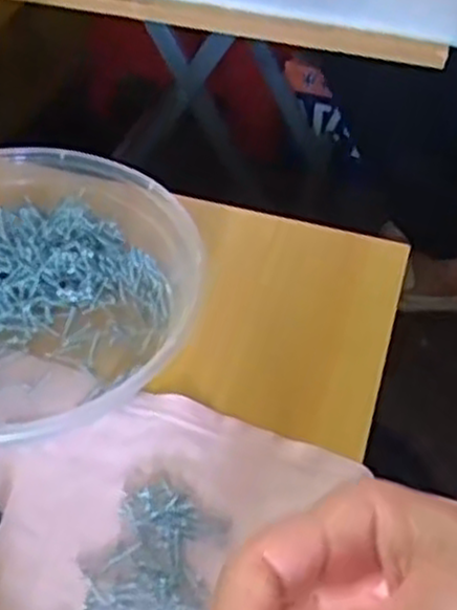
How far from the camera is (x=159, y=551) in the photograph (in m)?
0.336

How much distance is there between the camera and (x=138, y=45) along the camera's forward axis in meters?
1.183

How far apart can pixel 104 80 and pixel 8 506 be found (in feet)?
3.311

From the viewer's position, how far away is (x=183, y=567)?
33.3 centimetres

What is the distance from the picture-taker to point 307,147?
1.277m

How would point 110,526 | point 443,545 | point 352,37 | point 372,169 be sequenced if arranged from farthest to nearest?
1. point 372,169
2. point 352,37
3. point 110,526
4. point 443,545

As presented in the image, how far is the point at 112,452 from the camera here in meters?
0.368

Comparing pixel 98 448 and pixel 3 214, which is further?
pixel 3 214

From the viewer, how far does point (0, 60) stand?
1227 mm

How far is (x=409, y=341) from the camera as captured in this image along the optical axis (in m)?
1.176

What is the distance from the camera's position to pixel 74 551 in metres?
0.337

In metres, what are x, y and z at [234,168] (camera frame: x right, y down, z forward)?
(0.007, -0.197, 1.152)

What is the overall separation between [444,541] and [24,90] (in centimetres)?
117.1

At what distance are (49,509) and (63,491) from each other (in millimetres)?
11

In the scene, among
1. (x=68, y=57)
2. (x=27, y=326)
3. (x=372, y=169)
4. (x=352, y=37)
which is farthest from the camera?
(x=68, y=57)

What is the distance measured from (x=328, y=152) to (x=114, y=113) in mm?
350

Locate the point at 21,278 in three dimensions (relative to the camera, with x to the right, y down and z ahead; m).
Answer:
(-0.111, -0.014, 0.419)

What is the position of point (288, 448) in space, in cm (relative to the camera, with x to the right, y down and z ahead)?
(2.7, 6.6, 37.4)

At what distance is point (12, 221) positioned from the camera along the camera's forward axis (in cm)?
42.7

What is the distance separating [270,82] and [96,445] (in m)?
0.930

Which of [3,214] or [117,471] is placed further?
[3,214]

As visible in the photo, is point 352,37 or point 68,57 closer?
point 352,37

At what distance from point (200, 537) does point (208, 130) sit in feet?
2.712
